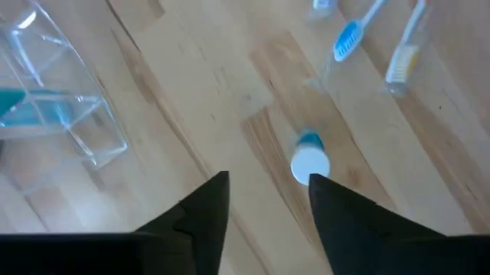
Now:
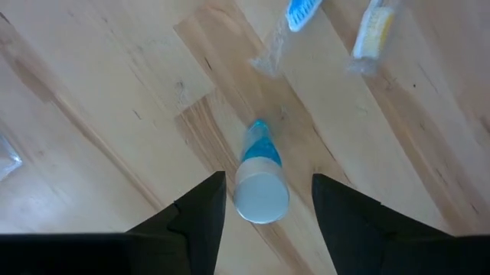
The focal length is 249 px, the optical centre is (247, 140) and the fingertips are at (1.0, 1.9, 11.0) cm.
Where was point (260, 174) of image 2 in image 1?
[310, 149]
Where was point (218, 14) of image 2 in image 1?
[281, 48]
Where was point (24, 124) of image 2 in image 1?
[133, 118]
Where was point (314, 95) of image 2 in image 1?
[352, 111]
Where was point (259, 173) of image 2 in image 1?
[309, 148]
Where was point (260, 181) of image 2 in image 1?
[310, 152]
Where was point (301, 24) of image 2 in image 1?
[344, 56]
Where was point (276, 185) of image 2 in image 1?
[321, 155]
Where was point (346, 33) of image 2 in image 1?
[380, 64]
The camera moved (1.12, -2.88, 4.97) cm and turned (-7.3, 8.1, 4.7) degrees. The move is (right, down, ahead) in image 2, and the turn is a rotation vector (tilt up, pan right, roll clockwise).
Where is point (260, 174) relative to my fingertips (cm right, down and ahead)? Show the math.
Match in image 1: (310, 149)
Lens distortion: small
With the camera's turn undone = (310, 149) rotated by (7.3, -8.1, -4.7) degrees = (273, 114)
Disparity in y = 114 - 174 = -60 px
Pixels from centre = 114 - 140 = -26 px
Depth = (focal length * move down - pixels from centre * move ahead) / disparity = (249 * (-2.88) - (-26) * 4.97) / (-60) = (-717.12 - (-129.22)) / (-60) = -587.9 / (-60) = 9.8 cm
Right of the camera = (x - centre x) * depth / focal length = (260 - 247) * 9.8 / 249 = 0.5 cm
Down from the camera = (y - centre y) * depth / focal length = (174 - 140) * 9.8 / 249 = 1.3 cm
Offset = (right, down, depth) - fingertips = (0.5, 1.3, 9.8) - (1.0, 1.9, 11.0) = (-0.5, -0.6, -1.2) cm
If I closed now, would that point be between the fingertips? yes
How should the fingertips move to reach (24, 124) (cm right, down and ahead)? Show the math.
Match in image 1: (133, 118)
Lens distortion: small
With the camera's turn undone = (133, 118) rotated by (7.3, -8.1, -4.7) degrees = (82, 94)
Disparity in x = 82 - 24 = 58 px
Pixels from centre = 82 - 247 = -165 px
Depth = (focal length * move right - pixels from centre * move ahead) / disparity = (249 * 1.12 - (-165) * 4.97) / 58 = (278.88 - (-820.05)) / 58 = 1098.93 / 58 = 18.9 cm
Right of the camera ≈ -17.2 cm
Down from the camera ≈ -1.2 cm
Offset = (right, down, depth) - fingertips = (-17.2, -1.2, 18.9) - (1.0, 1.9, 11.0) = (-18.2, -3.1, 7.9) cm
If I closed now, would that point be between the fingertips? no
